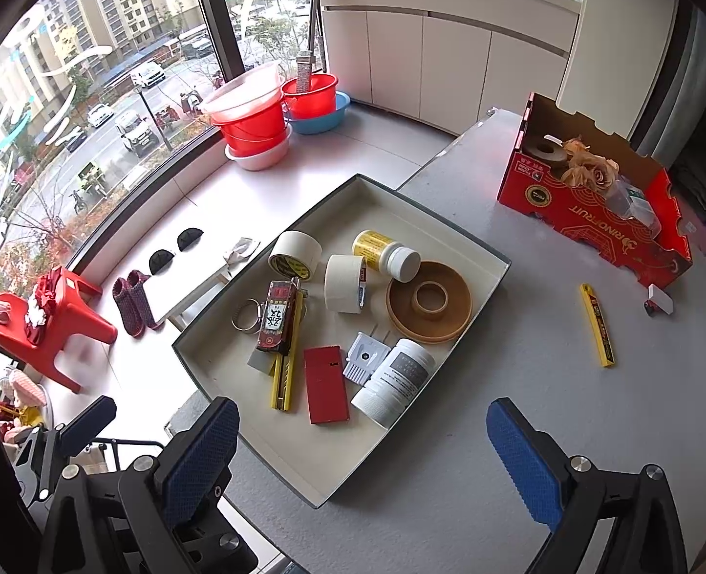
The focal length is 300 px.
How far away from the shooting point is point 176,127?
1.116 m

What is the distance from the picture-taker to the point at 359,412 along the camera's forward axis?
0.245 m

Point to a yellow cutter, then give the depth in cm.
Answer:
(285,376), 25.5 cm

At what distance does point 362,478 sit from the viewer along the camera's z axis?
0.218 meters

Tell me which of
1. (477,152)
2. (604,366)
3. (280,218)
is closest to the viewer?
(604,366)

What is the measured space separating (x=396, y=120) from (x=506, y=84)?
649 mm

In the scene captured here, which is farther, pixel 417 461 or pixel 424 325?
pixel 424 325

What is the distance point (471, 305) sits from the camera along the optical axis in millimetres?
265

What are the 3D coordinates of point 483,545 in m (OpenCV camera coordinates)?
(0.114, 0.224, 0.171)

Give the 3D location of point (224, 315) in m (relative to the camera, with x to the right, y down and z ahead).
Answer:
(-0.133, 0.027, 0.291)

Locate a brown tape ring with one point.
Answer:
(429, 301)

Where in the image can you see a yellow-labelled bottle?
(384,253)

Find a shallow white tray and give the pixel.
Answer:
(495, 278)

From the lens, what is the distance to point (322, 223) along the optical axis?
343 millimetres

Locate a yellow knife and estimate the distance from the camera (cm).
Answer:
(597, 324), 25.1 cm

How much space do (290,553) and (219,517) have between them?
187 millimetres

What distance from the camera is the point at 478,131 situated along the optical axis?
1.452 ft

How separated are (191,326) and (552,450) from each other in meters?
0.298

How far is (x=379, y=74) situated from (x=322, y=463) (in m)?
1.530

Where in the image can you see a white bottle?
[394,381]

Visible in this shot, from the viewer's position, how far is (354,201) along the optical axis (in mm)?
361

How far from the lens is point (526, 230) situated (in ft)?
1.084
